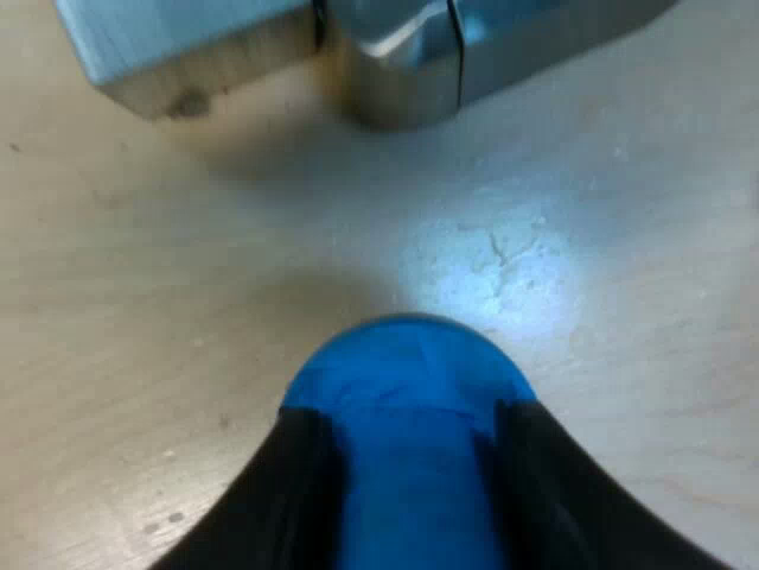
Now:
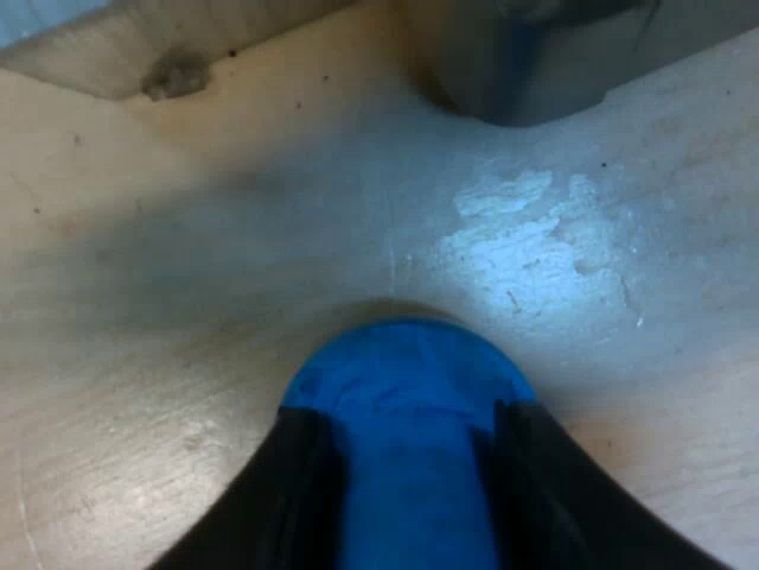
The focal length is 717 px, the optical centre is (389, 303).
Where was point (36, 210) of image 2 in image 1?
[93, 192]
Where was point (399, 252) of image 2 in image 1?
[337, 221]
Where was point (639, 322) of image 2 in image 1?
[500, 268]
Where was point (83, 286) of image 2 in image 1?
[124, 244]
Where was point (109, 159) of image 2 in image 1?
[144, 159]
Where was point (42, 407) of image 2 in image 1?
[94, 328]
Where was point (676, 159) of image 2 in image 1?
[519, 159]
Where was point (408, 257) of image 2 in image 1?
[343, 224]
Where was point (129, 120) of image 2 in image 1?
[158, 134]
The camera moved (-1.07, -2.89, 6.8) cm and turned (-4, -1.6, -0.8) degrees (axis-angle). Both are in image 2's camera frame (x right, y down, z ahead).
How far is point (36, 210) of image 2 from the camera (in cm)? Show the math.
Same point in image 1: (93, 192)
Lens distortion: small
With the camera's turn undone = (93, 192) rotated by (4, 1.6, 0.8) degrees = (114, 138)
Parallax in x = 114 - 36 = 78 px
Pixels from centre = 114 - 389 = -275 px
Depth = (focal length * move right - pixels from centre * move ahead) / parallax = (717 * (-1.07) - (-275) * 6.8) / 78 = (-767.19 - (-1870)) / 78 = 1102.81 / 78 = 14.1 cm
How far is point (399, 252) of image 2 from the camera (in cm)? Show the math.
Same point in image 1: (337, 221)
Lens distortion: small
With the camera's turn undone = (337, 221) rotated by (4, 1.6, 0.8) degrees = (358, 169)
Parallax in y = 169 - 252 = -83 px
Pixels from centre = 169 - 303 = -134 px
Depth = (focal length * move down - pixels from centre * move ahead) / parallax = (717 * (-2.89) - (-134) * 6.8) / (-83) = (-2072.13 - (-911.2)) / (-83) = -1160.93 / (-83) = 14.0 cm
